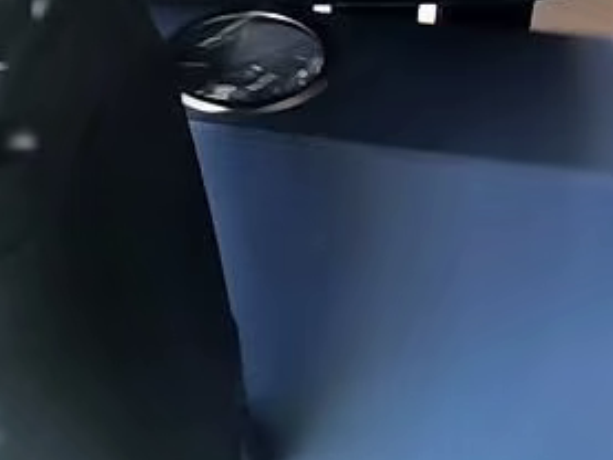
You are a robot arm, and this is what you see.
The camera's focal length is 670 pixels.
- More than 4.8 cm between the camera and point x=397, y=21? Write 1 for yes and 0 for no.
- 1
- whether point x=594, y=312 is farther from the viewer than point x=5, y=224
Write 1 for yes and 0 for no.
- 1
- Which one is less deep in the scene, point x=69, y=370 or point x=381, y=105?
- point x=69, y=370
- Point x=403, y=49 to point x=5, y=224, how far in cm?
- approx. 5 cm
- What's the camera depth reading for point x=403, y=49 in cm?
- approx. 8 cm
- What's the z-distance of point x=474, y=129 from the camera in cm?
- approx. 7 cm
